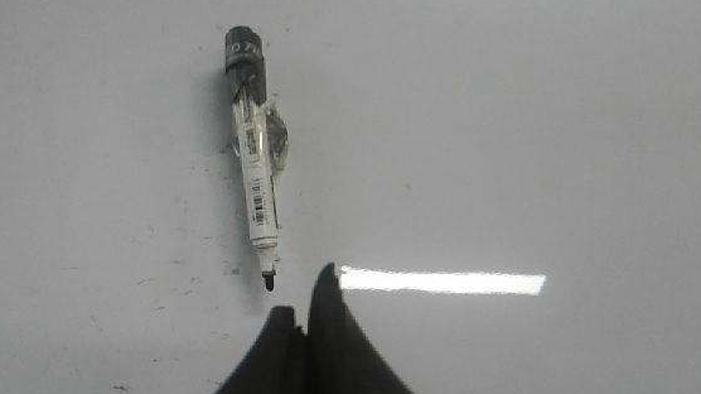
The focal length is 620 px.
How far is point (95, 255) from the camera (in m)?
0.33
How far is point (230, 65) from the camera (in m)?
0.32
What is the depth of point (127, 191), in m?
0.33
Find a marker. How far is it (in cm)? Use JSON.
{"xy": [259, 129], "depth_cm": 31.5}
